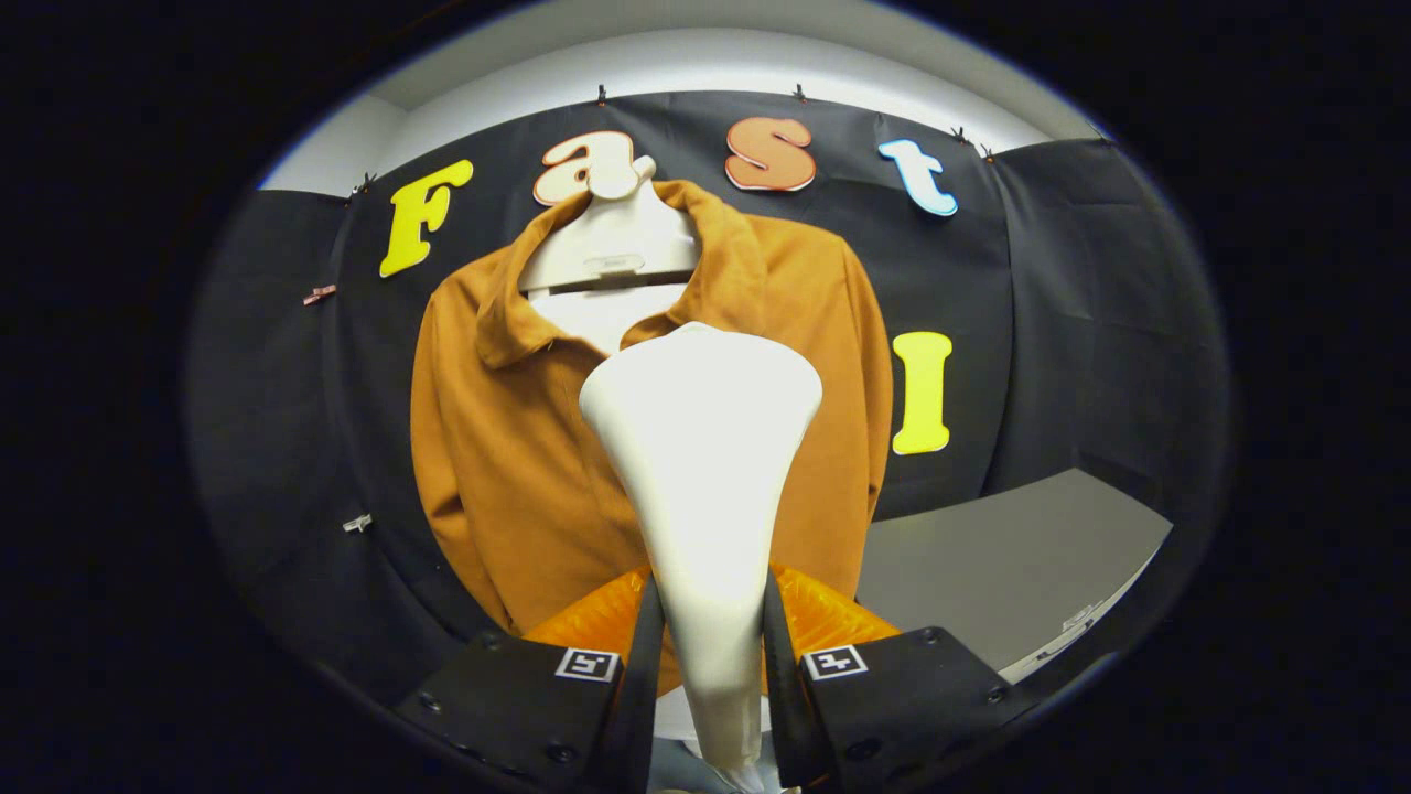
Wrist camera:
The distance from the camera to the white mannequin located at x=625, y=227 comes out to 23.8 cm.
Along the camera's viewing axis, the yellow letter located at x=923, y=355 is 72.8 cm out.
